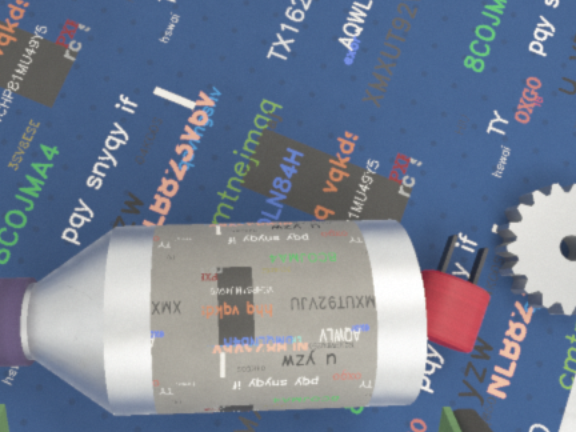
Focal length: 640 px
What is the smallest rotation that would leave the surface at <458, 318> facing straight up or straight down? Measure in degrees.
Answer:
1
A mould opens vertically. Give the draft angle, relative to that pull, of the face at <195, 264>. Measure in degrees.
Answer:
59
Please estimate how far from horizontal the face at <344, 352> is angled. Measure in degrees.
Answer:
20
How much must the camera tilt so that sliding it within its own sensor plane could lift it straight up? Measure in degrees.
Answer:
80
